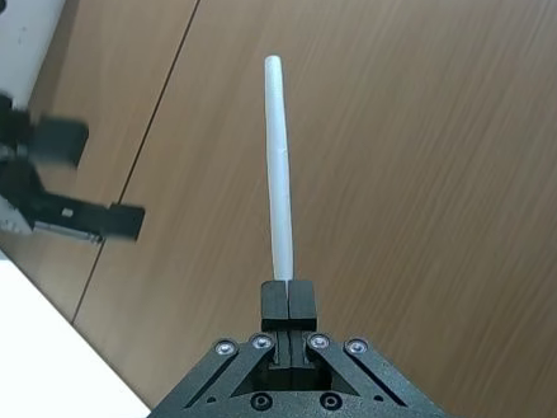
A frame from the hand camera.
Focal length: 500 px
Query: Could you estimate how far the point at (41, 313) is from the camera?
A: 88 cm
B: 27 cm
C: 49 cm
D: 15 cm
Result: A: 88 cm
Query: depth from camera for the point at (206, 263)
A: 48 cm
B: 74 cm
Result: B: 74 cm
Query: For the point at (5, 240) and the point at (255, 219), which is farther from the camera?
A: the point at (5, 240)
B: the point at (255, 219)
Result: A: the point at (5, 240)
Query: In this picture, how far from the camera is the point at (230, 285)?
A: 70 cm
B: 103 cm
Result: A: 70 cm
